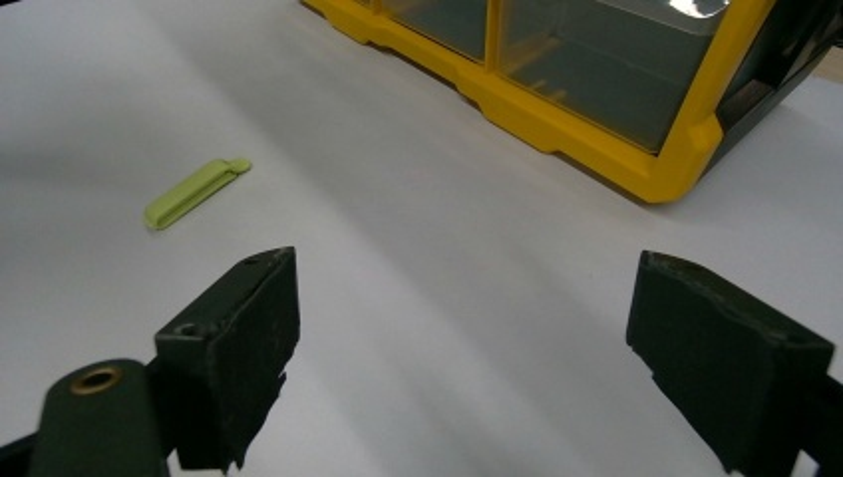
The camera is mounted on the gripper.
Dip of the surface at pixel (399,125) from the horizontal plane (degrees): 0
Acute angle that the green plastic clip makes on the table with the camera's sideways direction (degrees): 52
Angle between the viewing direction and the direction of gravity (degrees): 38
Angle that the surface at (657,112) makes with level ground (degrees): 88
